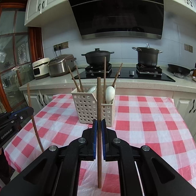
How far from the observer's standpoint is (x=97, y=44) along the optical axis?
991 millimetres

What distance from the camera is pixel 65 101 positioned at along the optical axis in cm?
58.5

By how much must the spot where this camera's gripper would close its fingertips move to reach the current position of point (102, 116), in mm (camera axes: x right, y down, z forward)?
(16, 30, 209)

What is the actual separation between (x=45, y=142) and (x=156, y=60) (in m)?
0.93

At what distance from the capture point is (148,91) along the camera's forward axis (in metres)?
0.53

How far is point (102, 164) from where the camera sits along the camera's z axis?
0.22 meters

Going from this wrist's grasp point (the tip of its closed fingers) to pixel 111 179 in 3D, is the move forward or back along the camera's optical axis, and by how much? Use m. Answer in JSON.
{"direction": "forward", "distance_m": 0.043}

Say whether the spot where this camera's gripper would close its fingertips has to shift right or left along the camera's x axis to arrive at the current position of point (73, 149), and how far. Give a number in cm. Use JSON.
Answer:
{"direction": "left", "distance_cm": 2.2}

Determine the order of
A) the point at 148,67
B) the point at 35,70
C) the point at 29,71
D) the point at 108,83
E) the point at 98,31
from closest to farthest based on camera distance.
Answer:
the point at 108,83, the point at 148,67, the point at 98,31, the point at 35,70, the point at 29,71

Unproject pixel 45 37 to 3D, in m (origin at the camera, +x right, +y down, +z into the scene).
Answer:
(-0.808, -0.950, 1.045)

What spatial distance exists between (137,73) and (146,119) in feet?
1.48

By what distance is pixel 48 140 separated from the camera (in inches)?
11.98

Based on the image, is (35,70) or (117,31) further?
(35,70)

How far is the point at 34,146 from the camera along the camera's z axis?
271 millimetres

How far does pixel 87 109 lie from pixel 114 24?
887 mm

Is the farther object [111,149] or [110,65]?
[110,65]

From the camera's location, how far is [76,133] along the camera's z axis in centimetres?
33.7

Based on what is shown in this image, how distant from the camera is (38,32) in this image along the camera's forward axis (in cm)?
97.7

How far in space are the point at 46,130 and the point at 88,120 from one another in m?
0.20

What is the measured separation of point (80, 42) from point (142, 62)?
803 mm

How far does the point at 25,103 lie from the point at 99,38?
1.35 m

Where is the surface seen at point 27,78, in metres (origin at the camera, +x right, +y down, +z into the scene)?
(-1.191, -0.333, 1.214)

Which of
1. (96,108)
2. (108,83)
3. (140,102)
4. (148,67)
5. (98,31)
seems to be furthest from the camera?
(98,31)

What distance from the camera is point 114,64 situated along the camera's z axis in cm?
103.2

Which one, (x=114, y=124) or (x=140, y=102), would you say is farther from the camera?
(x=140, y=102)

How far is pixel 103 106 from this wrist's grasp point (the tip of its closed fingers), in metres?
0.19

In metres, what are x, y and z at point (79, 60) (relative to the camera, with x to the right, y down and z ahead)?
(-0.236, -0.495, 1.135)
